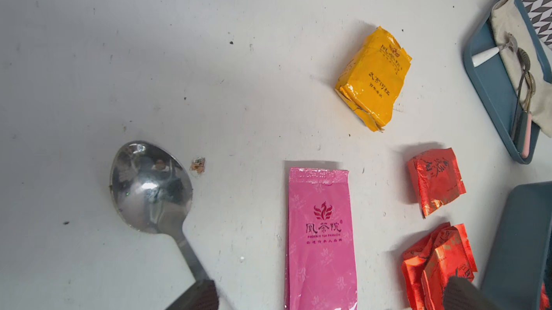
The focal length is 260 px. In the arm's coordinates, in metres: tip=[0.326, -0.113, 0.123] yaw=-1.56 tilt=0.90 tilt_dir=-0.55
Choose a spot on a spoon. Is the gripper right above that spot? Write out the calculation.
Spoon: pixel (152, 186)
Where the gripper would land: (221, 240)
Error right in the picture ≈ -0.047 m
Error up in the picture ≈ 0.033 m
Picture right, in the arm's axes = (cos(yaw), sin(yaw)) = (cos(-1.56), sin(-1.56)) = (0.011, -1.000)
Picture up, in the arm's axes = (-sin(yaw), cos(yaw)) = (1.000, 0.011)
Move = error right × picture right + error up × picture up = -0.047 × (0.011, -1.000) + 0.033 × (1.000, 0.011) = (0.032, 0.047) m
Goal = tip + move = (0.326, -0.113) + (0.032, 0.047) = (0.358, -0.066) m
Length of the move = √(0.032² + 0.047²) = 0.057 m
Lined up (within 0.02 m)? 0.057 ≥ 0.02, so no
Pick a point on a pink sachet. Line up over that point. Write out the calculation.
Pink sachet: pixel (320, 257)
Where the gripper would land: (221, 240)
Error right in the picture ≈ 0.076 m
Error up in the picture ≈ -0.016 m
Picture right, in the arm's axes = (cos(yaw), sin(yaw)) = (cos(-1.56), sin(-1.56)) = (0.011, -1.000)
Picture up, in the arm's axes = (-sin(yaw), cos(yaw)) = (1.000, 0.011)
Move = error right × picture right + error up × picture up = 0.076 × (0.011, -1.000) + (-0.016) × (1.000, 0.011) = (-0.015, -0.076) m
Goal = tip + move = (0.326, -0.113) + (-0.015, -0.076) = (0.311, -0.189) m
Length of the move = √((-0.015)² + (-0.076)²) = 0.077 m
Lined up before the move (within 0.02 m)? 0.077 ≥ 0.02, so no
